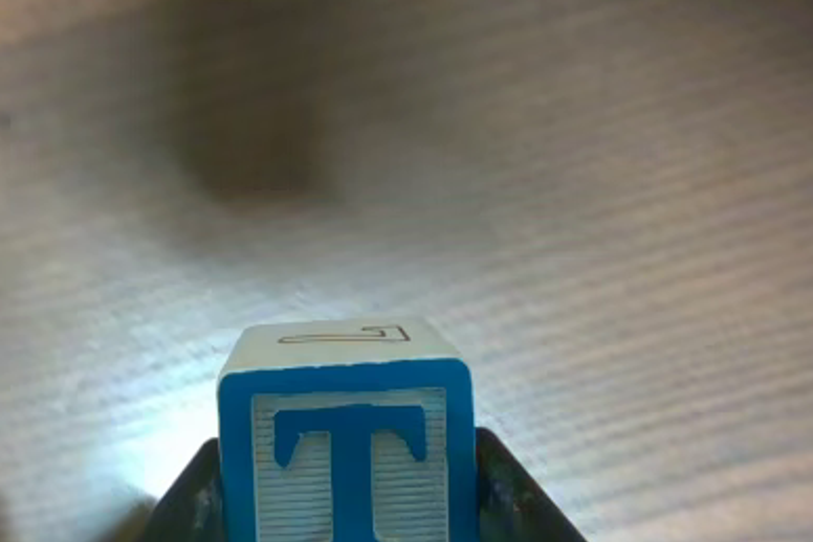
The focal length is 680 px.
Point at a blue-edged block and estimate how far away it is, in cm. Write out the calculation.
Pixel: (348, 427)
Endpoints: (224, 470), (475, 458)
Span in pixels = sqrt((475 - 224)**2 + (470 - 458)**2) = 251 px
Physical span ~ 3.0 cm
Distance = focal length * physical span / span in pixels = 680 * 3.0 / 251 = 8.1 cm
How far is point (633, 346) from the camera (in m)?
0.173
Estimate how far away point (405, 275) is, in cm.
16.7
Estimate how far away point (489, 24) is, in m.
0.162
